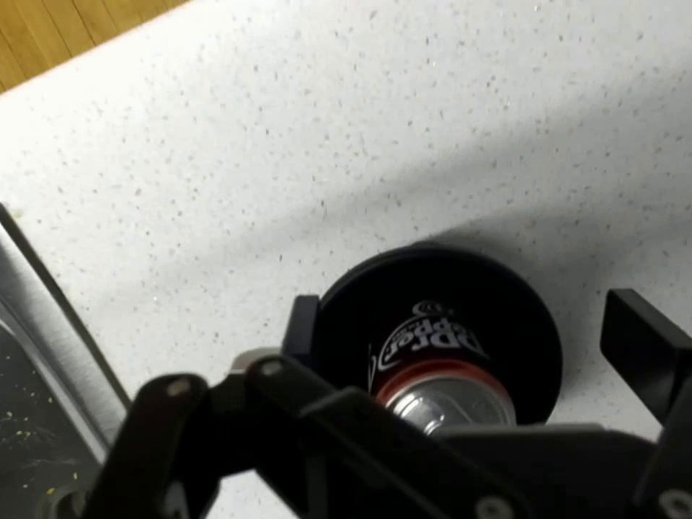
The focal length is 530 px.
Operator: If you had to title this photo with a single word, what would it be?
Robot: Countertop
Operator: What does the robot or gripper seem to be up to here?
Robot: Handling a can and bowl
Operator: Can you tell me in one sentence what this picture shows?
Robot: A black gripper hovers over a speckled white counter beside a metal sink, with a soda can sitting in a round black bowl beneath it.
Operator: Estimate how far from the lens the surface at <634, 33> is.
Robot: 24.6 cm
